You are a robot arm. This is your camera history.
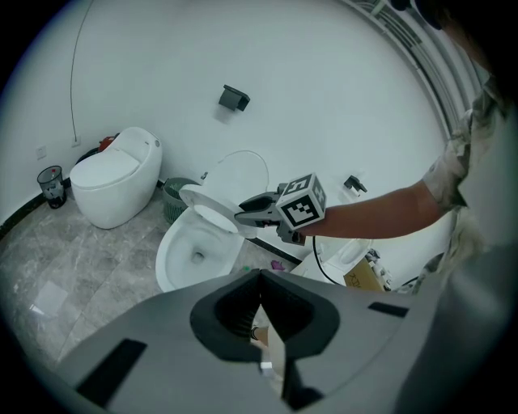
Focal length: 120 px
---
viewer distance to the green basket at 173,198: 30.2 in
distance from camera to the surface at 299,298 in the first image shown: 2.5 in
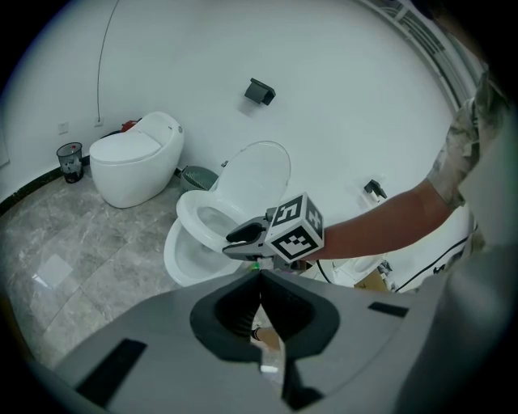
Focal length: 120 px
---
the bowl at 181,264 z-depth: 15.6 in
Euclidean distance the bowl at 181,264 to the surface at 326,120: 46.0 in
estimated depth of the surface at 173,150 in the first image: 36.0 in
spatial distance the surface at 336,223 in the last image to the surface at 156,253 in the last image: 56.1 in
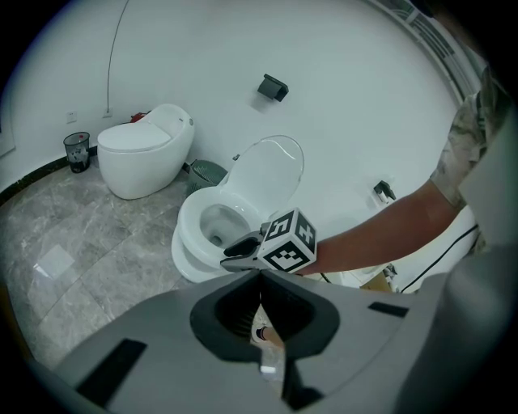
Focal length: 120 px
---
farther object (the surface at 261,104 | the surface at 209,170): The surface at 209,170
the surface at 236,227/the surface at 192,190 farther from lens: The surface at 192,190
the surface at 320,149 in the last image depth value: 31.0 in
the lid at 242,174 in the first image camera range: 25.5 in
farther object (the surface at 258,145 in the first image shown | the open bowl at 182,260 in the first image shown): The surface at 258,145 in the first image shown
